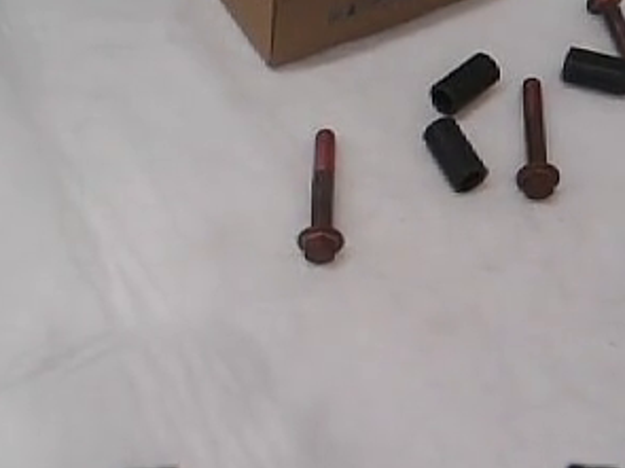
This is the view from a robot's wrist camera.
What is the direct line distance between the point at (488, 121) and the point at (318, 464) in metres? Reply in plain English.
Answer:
The estimated distance from the point at (318, 464) to the point at (488, 121) is 0.21 meters.
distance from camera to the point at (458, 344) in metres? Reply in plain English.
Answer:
The camera's distance to the point at (458, 344) comes out to 0.46 meters.
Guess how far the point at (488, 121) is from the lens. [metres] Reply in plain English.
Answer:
The point at (488, 121) appears at a camera distance of 0.53 meters.
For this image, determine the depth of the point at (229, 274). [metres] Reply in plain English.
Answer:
Seen from the camera, the point at (229, 274) lies at a depth of 0.47 meters.
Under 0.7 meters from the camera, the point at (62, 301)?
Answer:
yes
